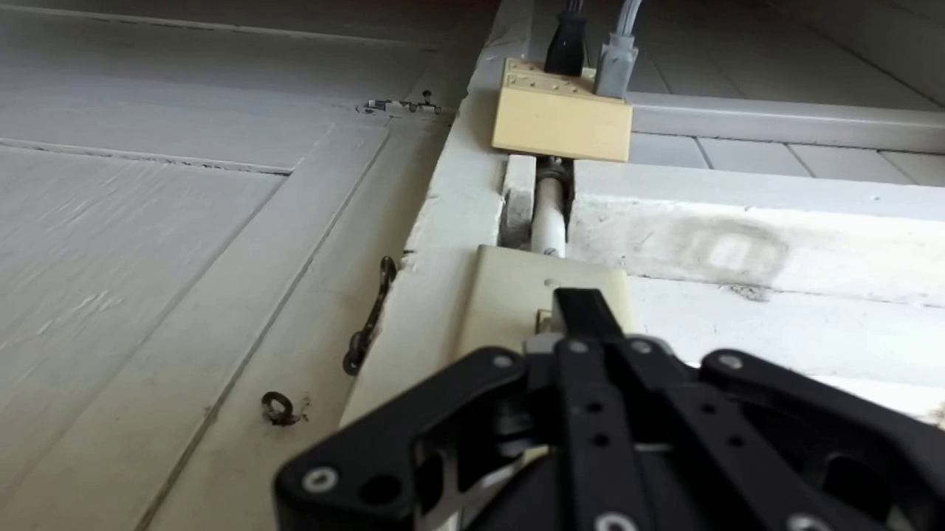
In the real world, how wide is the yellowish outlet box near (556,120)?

8.5 centimeters

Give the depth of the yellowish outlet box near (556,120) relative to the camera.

33.9 centimeters

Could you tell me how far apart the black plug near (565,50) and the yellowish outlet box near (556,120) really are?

6.8 centimeters

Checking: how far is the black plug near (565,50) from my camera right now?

37.4 centimeters

